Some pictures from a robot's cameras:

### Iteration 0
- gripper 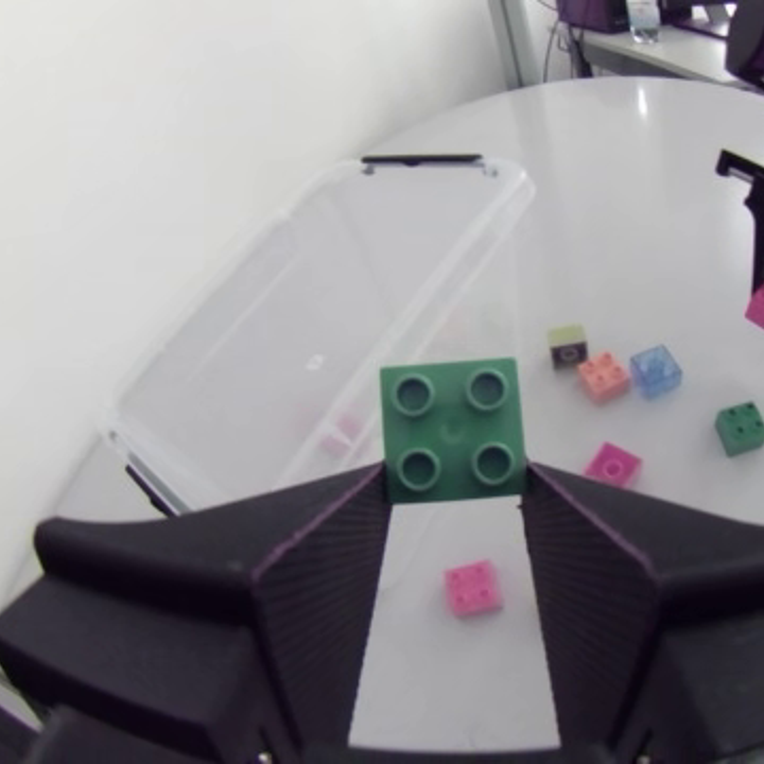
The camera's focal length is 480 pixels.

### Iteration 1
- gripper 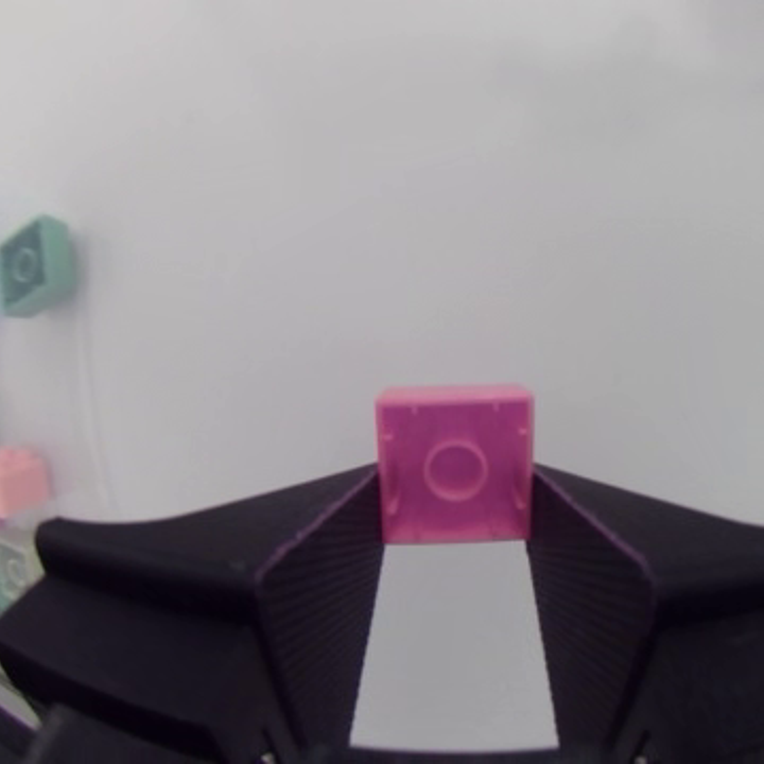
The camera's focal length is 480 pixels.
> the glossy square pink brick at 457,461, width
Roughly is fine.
31 mm
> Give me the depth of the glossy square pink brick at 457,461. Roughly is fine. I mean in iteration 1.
94 mm
